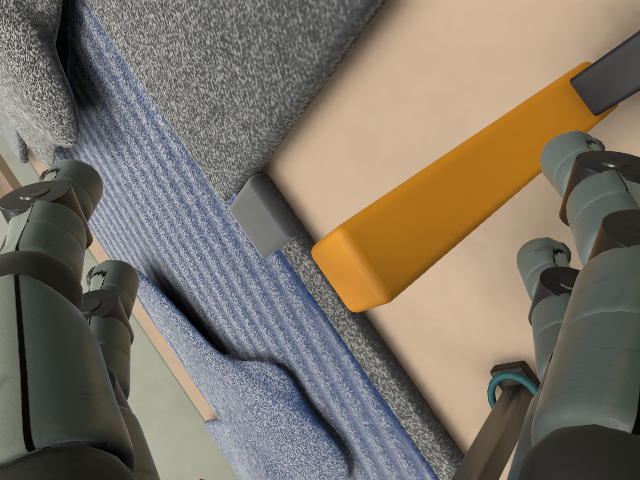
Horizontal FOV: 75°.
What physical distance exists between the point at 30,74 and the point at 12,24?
0.245 ft

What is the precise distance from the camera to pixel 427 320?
0.484m

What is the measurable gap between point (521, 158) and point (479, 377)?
1.160ft

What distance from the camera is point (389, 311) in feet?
1.710

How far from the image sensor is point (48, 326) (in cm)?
6.1

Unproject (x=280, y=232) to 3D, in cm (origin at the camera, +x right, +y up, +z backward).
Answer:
(-5.2, 1.0, -54.4)

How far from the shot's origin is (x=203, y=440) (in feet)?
13.172

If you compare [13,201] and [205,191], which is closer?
[13,201]

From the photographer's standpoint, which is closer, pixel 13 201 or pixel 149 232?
pixel 13 201

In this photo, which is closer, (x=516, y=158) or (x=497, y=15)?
(x=516, y=158)

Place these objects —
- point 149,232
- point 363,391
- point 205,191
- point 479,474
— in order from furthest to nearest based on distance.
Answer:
point 149,232
point 205,191
point 363,391
point 479,474

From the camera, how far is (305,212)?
546 millimetres

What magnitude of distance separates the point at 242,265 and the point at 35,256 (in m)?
0.589

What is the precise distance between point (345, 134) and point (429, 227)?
308 mm

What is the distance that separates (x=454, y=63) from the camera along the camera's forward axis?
1.101ft

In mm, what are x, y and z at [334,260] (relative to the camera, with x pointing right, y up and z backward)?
(5, -7, -151)

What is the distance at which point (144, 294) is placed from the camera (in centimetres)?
92.8

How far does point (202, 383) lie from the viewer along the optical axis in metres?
0.977

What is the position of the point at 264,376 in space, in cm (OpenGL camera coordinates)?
(-9.9, -24.3, -73.9)

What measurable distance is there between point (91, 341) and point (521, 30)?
334 millimetres

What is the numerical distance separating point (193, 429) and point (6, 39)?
158.89 inches

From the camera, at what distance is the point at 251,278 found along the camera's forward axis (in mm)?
661

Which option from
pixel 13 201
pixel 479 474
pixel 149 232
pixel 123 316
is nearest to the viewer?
pixel 13 201
